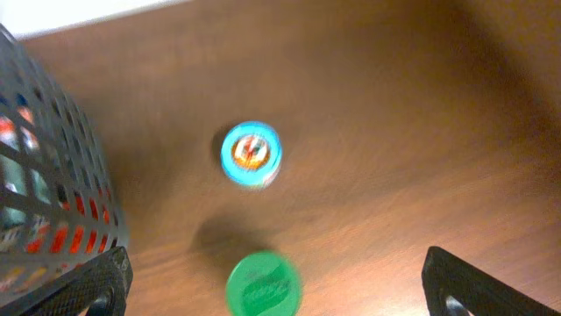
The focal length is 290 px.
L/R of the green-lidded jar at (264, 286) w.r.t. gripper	left
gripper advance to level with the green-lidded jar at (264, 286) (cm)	10.5
